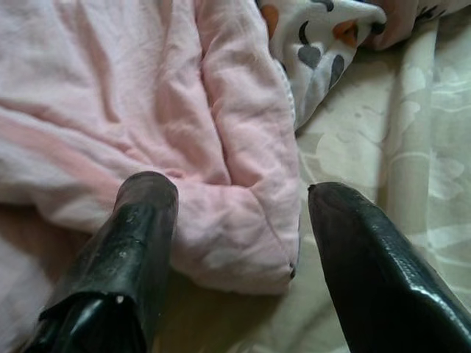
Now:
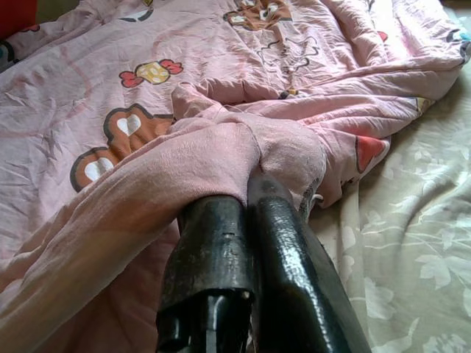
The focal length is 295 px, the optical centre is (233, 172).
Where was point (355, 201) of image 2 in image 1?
[429, 42]
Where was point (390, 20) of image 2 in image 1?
out of view
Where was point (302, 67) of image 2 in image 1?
out of view
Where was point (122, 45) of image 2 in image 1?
out of view
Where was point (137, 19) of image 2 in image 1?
out of view
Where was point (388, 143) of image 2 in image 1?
out of view
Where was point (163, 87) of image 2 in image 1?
out of view
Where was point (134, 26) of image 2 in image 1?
out of view
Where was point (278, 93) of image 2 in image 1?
out of view
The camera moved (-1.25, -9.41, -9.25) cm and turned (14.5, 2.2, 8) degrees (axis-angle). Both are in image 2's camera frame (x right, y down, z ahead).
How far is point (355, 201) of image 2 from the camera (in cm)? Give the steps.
Match in image 1: (429, 42)
Lens distortion: small
Corrected for the turn = (429, 42) rotated by (-14.5, -2.2, -8) degrees = (385, 103)
Disparity in y = 103 - 201 = -98 px
Pixels from centre = 103 - 172 = -69 px
Depth = (focal length × move down - pixels from centre × move ahead) / disparity = (295 × (-9.41) - (-69) × (-9.25)) / (-98) = (-2775.95 - 638.25) / (-98) = -3414.2 / (-98) = 34.8 cm
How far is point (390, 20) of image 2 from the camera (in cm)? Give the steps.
Match in image 1: out of view, so can't triangulate
Depth ≈ 64.7 cm
